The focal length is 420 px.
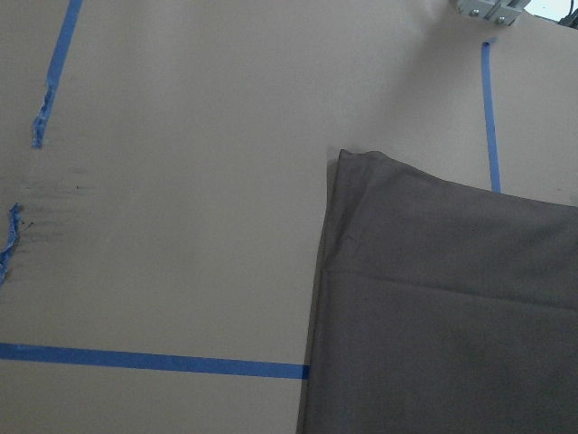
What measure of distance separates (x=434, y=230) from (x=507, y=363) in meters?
0.123

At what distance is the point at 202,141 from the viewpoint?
34.5cm

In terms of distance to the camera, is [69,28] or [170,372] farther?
[69,28]

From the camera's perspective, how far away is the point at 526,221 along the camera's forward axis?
39.5 centimetres

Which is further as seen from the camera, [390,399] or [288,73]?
[288,73]

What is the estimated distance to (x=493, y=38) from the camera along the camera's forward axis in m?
0.456

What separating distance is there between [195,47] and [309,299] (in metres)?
0.239

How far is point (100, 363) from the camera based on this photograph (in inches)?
11.10

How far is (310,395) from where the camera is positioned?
0.303 m

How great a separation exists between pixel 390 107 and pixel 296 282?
0.193 m

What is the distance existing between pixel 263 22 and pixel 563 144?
1.081ft

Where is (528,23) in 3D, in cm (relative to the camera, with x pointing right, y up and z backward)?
(27.3, 22.4, -47.6)

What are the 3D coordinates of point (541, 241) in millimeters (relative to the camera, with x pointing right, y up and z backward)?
(235, -21, -392)

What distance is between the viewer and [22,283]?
28.6cm

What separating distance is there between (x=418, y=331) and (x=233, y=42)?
0.974ft

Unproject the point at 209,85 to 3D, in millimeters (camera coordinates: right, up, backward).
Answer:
(-69, 115, -362)

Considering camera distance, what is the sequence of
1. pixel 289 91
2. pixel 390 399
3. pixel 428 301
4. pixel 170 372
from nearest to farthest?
pixel 170 372 < pixel 390 399 < pixel 428 301 < pixel 289 91

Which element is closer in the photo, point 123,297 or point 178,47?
point 123,297

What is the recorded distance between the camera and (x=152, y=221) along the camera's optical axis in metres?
0.317

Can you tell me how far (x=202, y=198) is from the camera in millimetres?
331

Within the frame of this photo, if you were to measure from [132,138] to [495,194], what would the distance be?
1.075 feet

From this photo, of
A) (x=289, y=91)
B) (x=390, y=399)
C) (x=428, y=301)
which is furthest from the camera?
(x=289, y=91)

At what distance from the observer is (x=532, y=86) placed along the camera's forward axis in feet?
1.473
